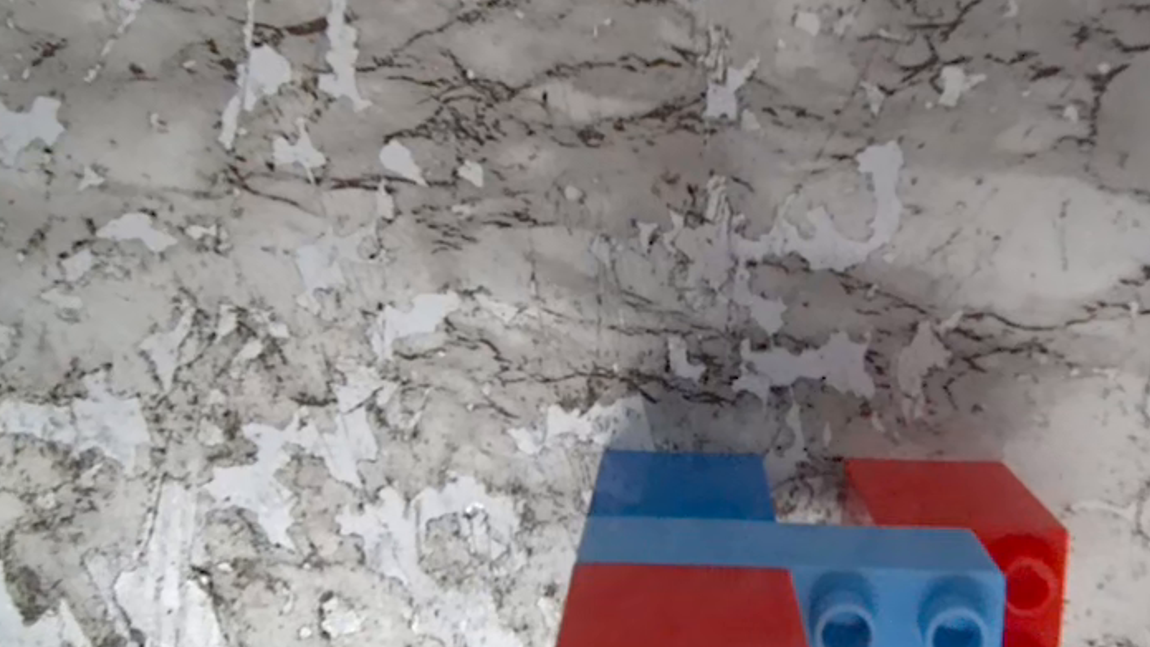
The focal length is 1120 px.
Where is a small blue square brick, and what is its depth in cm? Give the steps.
Position in the image: (652, 482)
Edge pixels: (597, 483), (770, 488)
Apparent size = √((770 - 597)² + (488 - 483)²) = 173 px
Actual size ≈ 3.3 cm
Depth = focal length · actual size / apparent size = 1120 · 3.3 / 173 = 21.4 cm
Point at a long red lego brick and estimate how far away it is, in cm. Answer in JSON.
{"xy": [972, 495], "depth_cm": 20.7}
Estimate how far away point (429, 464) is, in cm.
22.2
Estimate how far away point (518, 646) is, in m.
0.226
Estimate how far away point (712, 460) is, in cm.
21.8
